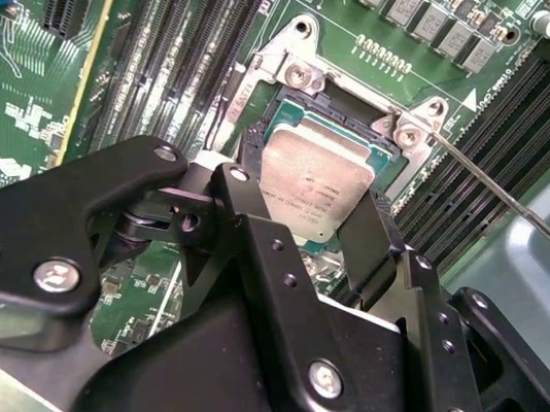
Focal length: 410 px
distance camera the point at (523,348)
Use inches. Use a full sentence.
The distance between the lens and the point at (523,348) is 4.1 inches.

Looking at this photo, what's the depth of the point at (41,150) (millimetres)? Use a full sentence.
Measured from the camera, the point at (41,150) is 153 millimetres away.

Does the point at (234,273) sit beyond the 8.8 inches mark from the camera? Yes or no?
No

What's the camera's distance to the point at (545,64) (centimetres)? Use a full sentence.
From the viewpoint of this photo, the point at (545,64) is 13.4 centimetres away.

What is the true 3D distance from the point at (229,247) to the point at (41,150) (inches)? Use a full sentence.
Measured in 3D, the distance from the point at (229,247) to the point at (41,150) is 4.0 inches.

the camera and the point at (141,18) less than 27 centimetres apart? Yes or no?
Yes

